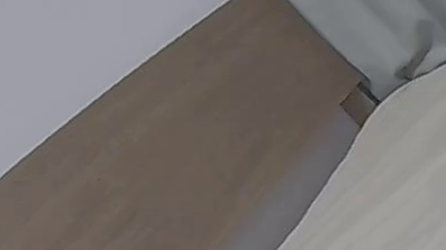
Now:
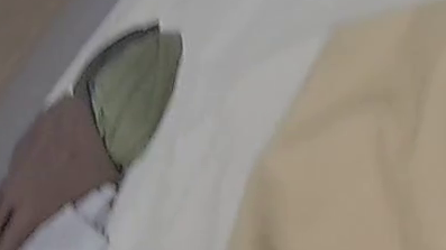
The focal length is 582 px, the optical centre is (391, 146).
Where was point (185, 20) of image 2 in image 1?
out of view
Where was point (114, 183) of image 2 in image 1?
out of view
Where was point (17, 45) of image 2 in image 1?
out of view
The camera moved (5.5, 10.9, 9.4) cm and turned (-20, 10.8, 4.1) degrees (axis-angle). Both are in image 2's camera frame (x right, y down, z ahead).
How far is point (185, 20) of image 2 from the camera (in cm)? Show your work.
In image 1: out of view, so can't triangulate
Depth by eye ~ 62.8 cm
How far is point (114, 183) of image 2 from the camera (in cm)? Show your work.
In image 1: out of view, so can't triangulate
Depth by eye ~ 48.5 cm
